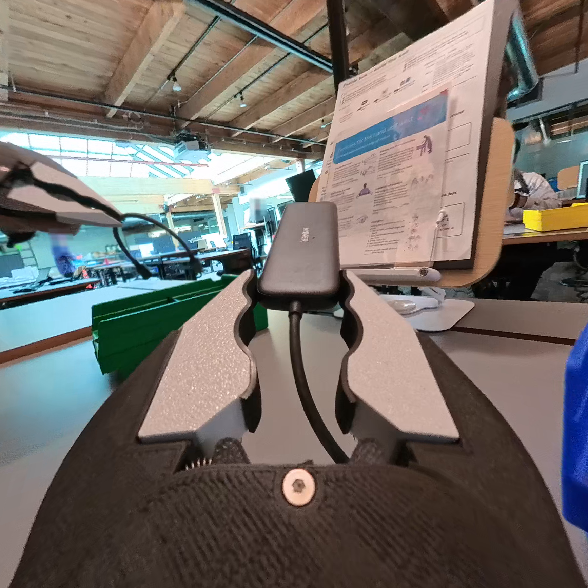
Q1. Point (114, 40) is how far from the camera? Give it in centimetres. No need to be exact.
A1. Roughly 338 centimetres.

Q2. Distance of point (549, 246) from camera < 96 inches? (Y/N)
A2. Y

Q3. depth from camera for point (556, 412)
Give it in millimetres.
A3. Somewhere near 228 millimetres.

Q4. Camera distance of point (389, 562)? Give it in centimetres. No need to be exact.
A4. About 4 centimetres from the camera.

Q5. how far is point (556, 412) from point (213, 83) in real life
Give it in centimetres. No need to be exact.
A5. It comes to 566 centimetres.

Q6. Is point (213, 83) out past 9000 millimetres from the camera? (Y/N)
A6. N

